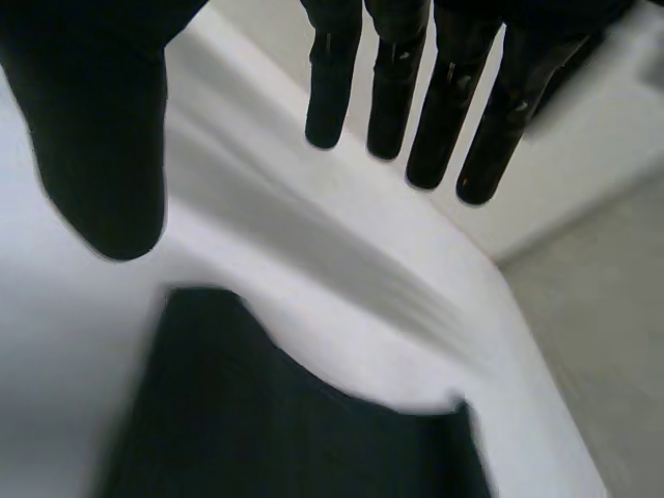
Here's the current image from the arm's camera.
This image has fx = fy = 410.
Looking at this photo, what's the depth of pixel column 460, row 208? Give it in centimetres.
78.0 cm
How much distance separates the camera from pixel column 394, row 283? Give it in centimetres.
44.1 cm
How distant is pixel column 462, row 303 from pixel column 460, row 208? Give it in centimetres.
27.0 cm
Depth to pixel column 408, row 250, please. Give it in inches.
20.7 in
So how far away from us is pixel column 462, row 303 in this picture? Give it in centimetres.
56.7 cm
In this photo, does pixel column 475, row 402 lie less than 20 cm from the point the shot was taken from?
no
